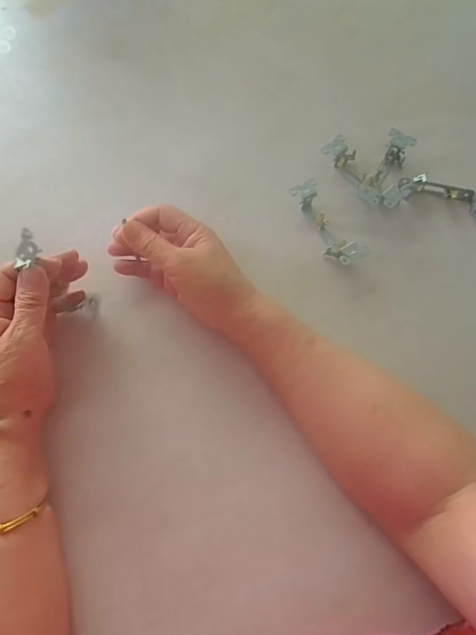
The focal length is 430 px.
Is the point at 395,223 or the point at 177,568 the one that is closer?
the point at 177,568

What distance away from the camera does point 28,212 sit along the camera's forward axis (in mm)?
459

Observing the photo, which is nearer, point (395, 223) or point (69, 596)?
point (69, 596)

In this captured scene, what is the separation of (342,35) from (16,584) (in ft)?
2.35

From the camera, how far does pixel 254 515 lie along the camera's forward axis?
0.38 m

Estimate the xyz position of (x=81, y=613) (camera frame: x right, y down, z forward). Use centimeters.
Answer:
(-12.3, 23.2, 34.0)

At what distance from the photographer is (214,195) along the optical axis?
1.577 ft

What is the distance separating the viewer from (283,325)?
366 millimetres

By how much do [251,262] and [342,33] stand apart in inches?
15.25

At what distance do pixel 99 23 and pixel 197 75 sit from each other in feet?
0.51

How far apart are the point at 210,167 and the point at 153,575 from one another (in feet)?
1.35

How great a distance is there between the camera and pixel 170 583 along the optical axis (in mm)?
358

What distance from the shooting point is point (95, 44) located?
1.786ft

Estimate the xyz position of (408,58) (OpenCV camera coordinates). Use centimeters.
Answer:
(22.9, -34.7, 57.5)

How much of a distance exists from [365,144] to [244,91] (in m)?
0.17

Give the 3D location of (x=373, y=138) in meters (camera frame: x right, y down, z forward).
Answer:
(0.165, -0.219, 0.524)

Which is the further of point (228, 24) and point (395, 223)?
point (228, 24)

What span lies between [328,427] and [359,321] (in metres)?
0.14

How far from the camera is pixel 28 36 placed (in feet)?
1.79

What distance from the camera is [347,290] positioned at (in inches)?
17.86

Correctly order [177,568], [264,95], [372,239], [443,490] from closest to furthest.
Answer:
[443,490], [177,568], [372,239], [264,95]

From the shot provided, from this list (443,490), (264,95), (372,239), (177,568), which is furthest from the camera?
(264,95)

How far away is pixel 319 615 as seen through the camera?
0.35 m
